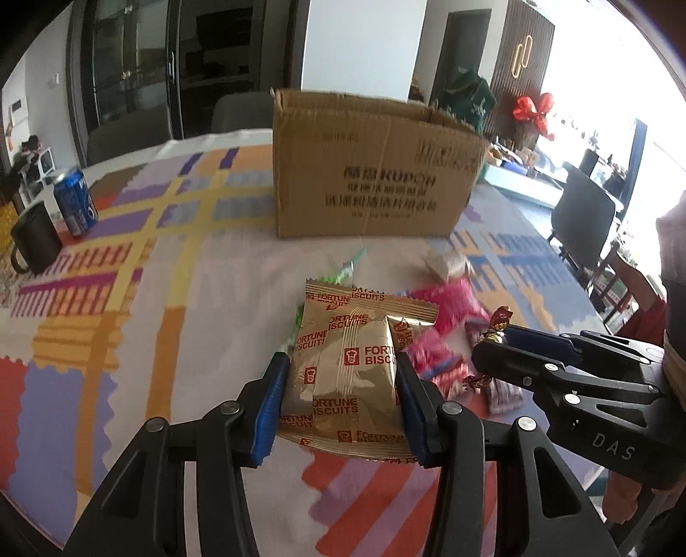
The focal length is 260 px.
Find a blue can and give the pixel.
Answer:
(76,208)

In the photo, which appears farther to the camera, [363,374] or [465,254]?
[465,254]

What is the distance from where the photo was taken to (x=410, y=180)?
0.254m

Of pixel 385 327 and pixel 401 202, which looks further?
pixel 401 202

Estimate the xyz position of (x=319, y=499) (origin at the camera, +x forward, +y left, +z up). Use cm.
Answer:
(13.4, 1.4, -13.7)

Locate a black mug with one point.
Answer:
[34, 244]

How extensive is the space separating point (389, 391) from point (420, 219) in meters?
0.257

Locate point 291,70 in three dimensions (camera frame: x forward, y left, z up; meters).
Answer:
(0.972, 0.245, 1.122)

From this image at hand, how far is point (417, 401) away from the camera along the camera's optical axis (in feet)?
0.270

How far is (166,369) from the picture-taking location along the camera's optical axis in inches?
6.95

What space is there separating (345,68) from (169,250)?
135.2cm

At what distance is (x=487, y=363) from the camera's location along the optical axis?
0.122 metres

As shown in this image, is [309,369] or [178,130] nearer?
[309,369]

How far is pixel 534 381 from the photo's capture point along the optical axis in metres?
0.094

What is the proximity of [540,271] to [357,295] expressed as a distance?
1.217 feet

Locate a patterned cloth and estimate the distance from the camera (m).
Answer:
(129, 274), 0.234 m

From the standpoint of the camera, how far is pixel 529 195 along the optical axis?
7.008 feet

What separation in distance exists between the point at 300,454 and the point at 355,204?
0.785 ft

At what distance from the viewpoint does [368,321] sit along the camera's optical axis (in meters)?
0.108

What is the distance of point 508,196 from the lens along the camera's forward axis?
219.2cm
